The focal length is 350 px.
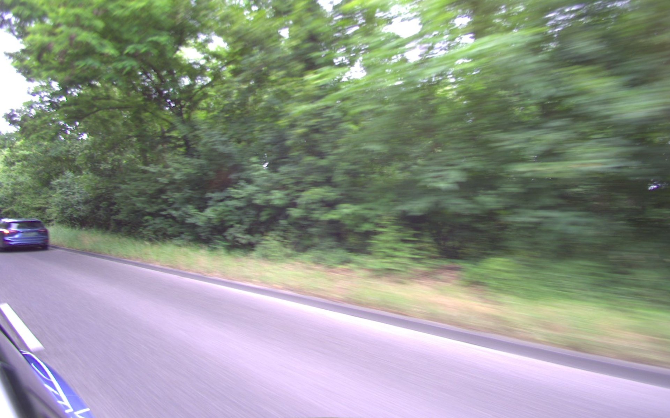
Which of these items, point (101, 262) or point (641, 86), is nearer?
point (641, 86)

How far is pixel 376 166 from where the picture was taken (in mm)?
10784

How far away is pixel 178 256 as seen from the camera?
937 centimetres

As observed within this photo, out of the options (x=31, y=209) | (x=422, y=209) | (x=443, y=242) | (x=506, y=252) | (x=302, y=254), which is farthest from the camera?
(x=31, y=209)

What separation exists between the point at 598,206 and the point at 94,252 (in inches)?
630

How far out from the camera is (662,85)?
14.1ft

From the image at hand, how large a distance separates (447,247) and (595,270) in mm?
3293

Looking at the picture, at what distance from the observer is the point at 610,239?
5126 mm

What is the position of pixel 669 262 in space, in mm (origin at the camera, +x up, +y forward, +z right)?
(-672, 4411, 4307)

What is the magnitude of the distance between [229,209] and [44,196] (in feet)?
79.1

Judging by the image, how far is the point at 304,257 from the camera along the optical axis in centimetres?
879

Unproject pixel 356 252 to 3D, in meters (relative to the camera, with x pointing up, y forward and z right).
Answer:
(-1.11, 8.80, 0.68)

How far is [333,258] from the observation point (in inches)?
316

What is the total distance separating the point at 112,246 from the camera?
13229mm

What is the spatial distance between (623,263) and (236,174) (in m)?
10.3

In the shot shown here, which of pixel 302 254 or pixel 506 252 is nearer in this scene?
pixel 506 252

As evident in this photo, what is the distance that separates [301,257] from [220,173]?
4.43m

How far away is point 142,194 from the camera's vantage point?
12.9 metres

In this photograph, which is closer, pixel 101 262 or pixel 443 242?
pixel 443 242

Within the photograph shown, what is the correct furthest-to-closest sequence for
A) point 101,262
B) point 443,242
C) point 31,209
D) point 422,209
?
1. point 31,209
2. point 101,262
3. point 443,242
4. point 422,209

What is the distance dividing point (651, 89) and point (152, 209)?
13901 millimetres

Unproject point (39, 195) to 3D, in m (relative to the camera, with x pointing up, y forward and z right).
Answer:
(1.01, 28.95, -24.13)

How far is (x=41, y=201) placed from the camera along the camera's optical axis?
2601 cm
